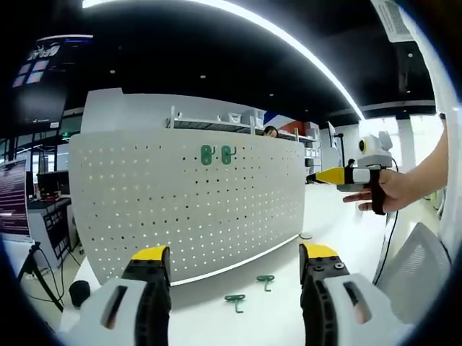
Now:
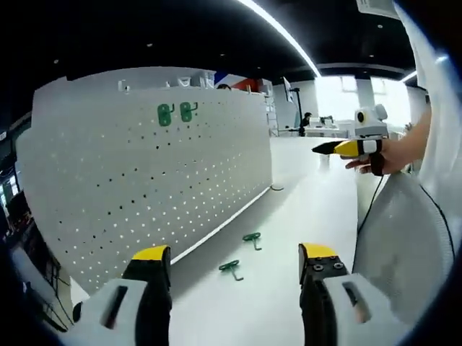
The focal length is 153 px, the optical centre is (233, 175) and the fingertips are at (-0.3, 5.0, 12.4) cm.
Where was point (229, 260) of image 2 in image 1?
[236, 293]
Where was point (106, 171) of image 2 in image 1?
[147, 189]
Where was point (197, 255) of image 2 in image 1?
[210, 282]
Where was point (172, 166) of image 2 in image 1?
[207, 201]
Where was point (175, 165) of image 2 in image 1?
[209, 200]
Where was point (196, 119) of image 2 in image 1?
[235, 162]
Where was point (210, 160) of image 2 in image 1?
[243, 201]
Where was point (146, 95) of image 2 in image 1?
[192, 134]
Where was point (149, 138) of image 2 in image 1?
[190, 172]
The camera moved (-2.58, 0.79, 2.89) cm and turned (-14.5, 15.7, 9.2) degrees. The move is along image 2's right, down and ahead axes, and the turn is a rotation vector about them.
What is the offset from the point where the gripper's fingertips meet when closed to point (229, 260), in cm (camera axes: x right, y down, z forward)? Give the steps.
Same point in image 1: (236, 293)
Lens distortion: too large to triangulate
Estimated depth ≈ 30.1 cm
Right of the camera ≈ -0.9 cm
Down from the camera ≈ 18.7 cm
Offset = (right, down, depth) - fingertips = (-0.9, 18.7, 30.1) - (-0.3, 5.0, 12.4) = (-0.6, 13.7, 17.7) cm
Between the fingers? no
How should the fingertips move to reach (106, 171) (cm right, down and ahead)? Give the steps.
Same point in image 1: (147, 189)
Lens distortion: too large to triangulate
Estimated depth ≈ 18.6 cm
Right of the camera ≈ -20.7 cm
Down from the camera ≈ -0.8 cm
Offset = (right, down, depth) - fingertips = (-20.7, -0.8, 18.6) - (-0.3, 5.0, 12.4) = (-20.4, -5.8, 6.2) cm
Between the fingers? no
